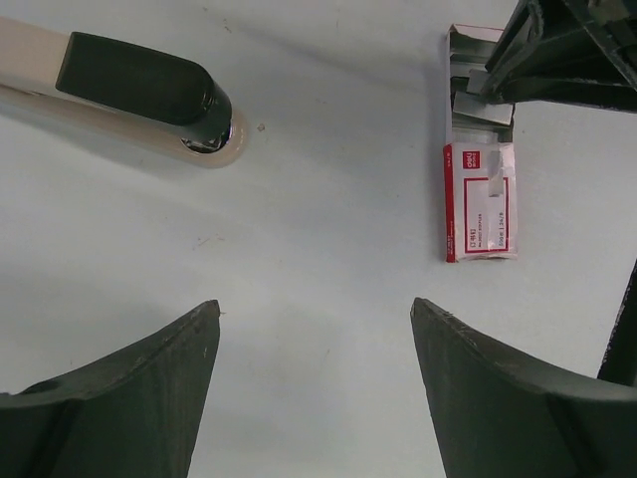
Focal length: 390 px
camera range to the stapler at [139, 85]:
0.17 meters.
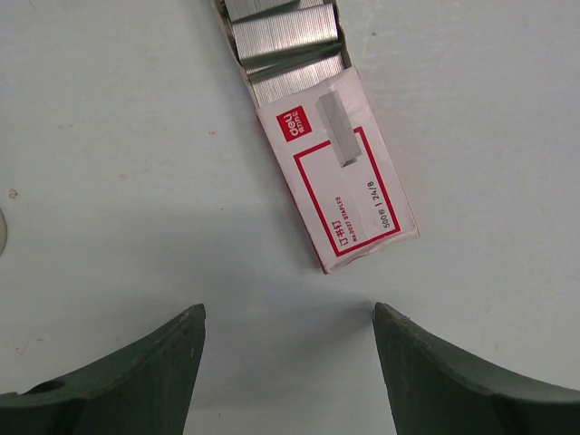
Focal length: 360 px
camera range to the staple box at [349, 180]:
0.13 meters.
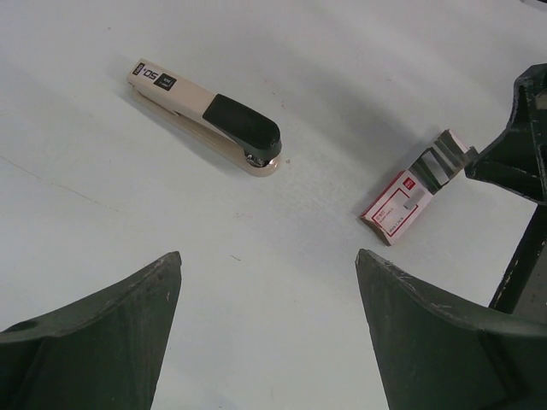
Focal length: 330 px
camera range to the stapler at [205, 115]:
0.28 meters.
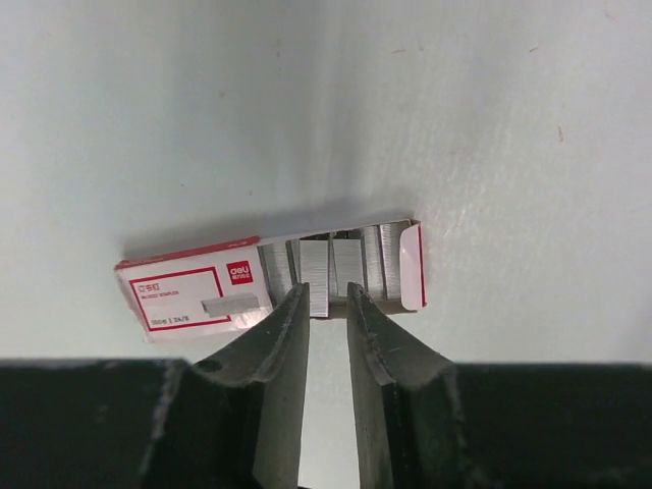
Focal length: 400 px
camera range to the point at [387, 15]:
0.14 meters.
